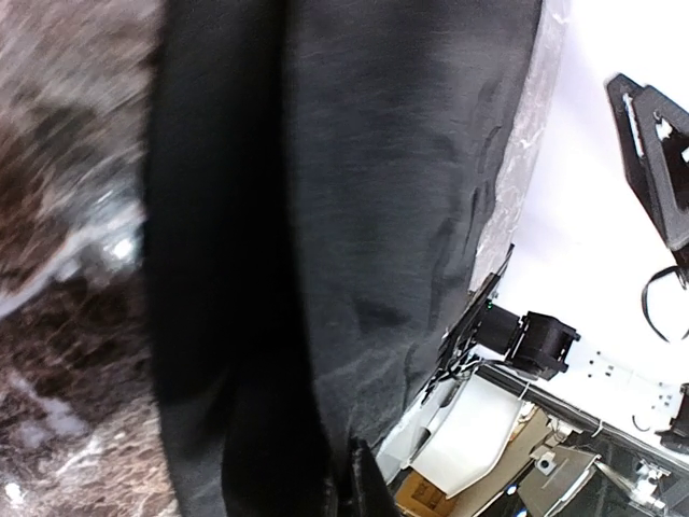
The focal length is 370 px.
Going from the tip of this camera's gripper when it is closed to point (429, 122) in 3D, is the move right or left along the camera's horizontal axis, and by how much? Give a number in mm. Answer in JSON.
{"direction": "right", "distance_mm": 33}

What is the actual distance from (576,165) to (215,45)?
25.13 inches

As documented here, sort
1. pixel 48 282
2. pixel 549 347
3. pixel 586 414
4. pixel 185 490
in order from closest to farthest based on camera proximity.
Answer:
pixel 48 282 < pixel 185 490 < pixel 549 347 < pixel 586 414

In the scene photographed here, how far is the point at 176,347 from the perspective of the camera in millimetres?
86

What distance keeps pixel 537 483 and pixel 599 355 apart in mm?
601

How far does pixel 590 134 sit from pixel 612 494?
4.067 m

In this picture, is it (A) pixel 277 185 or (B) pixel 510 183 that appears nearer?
(A) pixel 277 185

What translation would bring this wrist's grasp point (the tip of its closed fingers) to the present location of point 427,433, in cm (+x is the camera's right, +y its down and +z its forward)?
(21.3, 34.9, 68.5)

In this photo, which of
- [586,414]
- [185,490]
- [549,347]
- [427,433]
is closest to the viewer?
[185,490]

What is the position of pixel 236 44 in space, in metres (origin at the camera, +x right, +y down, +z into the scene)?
(-0.020, -0.043, 0.064)

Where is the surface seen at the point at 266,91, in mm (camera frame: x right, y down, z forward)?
(-15, -37, 75)

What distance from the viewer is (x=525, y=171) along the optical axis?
17.44 inches

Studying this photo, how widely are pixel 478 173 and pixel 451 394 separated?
68.2 cm

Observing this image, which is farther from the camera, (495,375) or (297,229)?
(495,375)

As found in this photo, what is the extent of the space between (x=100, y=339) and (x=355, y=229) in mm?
84

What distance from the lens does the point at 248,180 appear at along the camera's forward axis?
0.273 feet

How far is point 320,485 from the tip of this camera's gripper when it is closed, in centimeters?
2.5

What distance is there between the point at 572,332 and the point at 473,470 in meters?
0.440

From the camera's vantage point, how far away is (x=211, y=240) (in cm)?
8.3

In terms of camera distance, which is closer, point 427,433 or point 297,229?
point 297,229

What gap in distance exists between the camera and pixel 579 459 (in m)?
0.628

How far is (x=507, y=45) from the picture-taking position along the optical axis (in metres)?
0.186

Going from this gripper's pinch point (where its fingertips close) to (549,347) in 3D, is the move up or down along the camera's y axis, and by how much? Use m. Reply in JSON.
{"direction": "down", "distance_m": 0.060}

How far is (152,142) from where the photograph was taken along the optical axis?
2.41 inches

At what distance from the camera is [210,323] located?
0.303ft

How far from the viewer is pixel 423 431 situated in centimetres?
70.1

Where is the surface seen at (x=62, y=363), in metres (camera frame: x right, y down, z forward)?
(-0.057, 0.022, 0.061)
